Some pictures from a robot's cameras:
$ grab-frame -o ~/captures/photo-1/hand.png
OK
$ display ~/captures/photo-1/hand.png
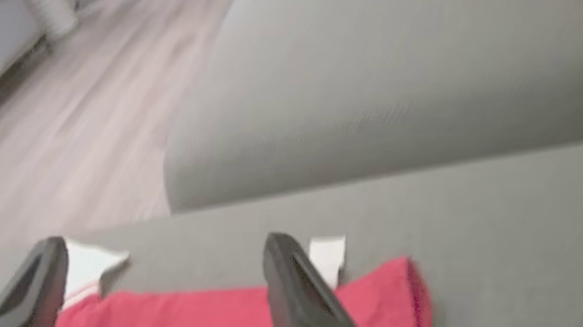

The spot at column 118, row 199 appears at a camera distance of one thousand two hundred ninety-five millimetres.
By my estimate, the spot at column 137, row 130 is one thousand six hundred three millimetres from the camera.
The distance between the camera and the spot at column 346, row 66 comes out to six hundred forty-six millimetres.
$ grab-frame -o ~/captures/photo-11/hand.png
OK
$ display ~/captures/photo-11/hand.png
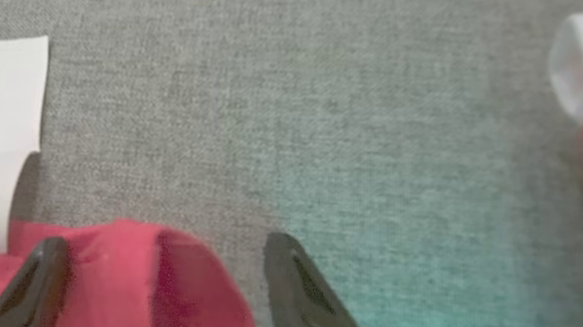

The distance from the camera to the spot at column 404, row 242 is one hundred five millimetres.
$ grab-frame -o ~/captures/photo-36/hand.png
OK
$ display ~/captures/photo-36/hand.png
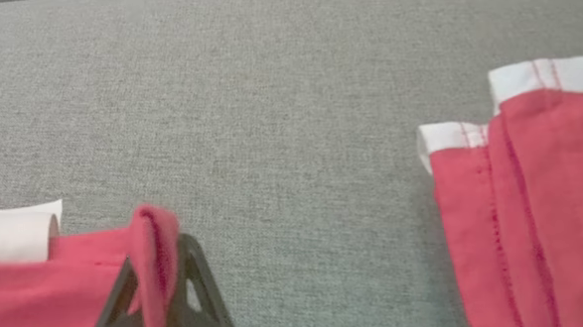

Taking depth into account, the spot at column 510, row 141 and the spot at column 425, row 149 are twenty-five millimetres apart.
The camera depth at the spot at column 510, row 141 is one hundred sixty-four millimetres.
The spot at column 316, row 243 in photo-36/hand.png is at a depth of one hundred eighty-three millimetres.
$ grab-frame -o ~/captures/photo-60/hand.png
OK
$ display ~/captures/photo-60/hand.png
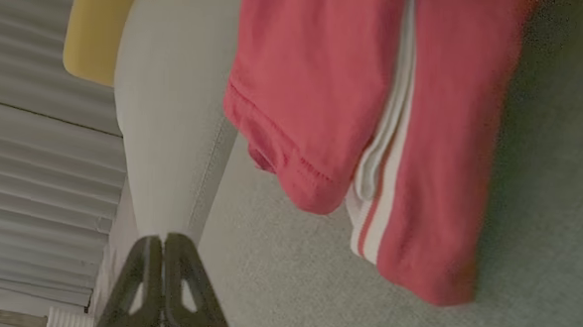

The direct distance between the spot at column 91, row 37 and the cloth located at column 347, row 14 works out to two thousand eight hundred twelve millimetres.
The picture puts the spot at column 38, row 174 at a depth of three thousand six hundred thirty-nine millimetres.
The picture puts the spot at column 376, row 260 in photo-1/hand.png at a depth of three hundred fifty-seven millimetres.
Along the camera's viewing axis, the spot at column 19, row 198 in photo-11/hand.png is one hundred one millimetres out.
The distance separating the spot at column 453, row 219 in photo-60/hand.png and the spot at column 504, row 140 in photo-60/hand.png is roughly thirty-seven millimetres.
